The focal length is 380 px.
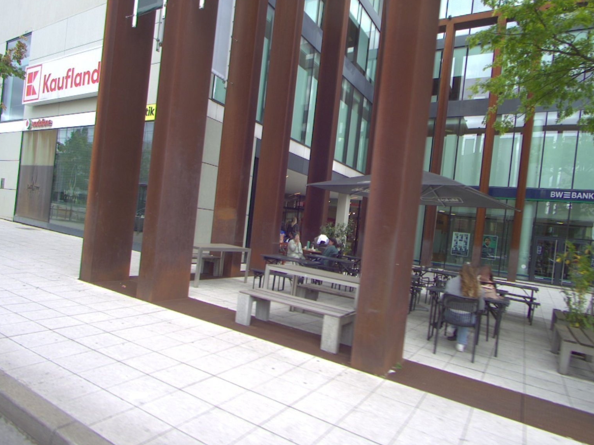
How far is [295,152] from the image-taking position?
14729 mm

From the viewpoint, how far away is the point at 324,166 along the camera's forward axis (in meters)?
12.9

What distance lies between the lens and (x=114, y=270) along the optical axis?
6.89 m

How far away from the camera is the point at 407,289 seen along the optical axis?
4.32 m

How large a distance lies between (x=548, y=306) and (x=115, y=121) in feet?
40.9

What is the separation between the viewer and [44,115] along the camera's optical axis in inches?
615

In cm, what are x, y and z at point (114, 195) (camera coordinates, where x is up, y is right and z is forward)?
(45, -323, 681)

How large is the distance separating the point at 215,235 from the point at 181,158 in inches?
144

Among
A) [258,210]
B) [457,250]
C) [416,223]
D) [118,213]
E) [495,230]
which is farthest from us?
[495,230]

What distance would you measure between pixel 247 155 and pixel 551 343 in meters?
7.16

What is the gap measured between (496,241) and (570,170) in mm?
4750

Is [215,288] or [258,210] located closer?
[215,288]

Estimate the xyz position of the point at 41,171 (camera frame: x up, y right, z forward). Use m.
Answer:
(2.01, -10.40, 15.61)

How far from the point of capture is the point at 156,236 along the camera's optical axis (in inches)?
224

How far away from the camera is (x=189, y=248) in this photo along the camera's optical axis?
20.5ft

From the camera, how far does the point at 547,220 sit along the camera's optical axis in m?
19.1

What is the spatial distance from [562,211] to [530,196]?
6.08ft

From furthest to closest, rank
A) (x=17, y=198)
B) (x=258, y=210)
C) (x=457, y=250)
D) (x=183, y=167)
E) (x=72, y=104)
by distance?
(x=457, y=250) > (x=17, y=198) > (x=72, y=104) > (x=258, y=210) > (x=183, y=167)

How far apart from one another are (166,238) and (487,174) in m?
17.3

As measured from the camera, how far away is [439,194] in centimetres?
944

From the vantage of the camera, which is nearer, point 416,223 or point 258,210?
point 416,223

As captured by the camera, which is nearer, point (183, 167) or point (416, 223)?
point (416, 223)

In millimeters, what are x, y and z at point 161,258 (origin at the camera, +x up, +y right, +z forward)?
(-521, -2042, 5752)
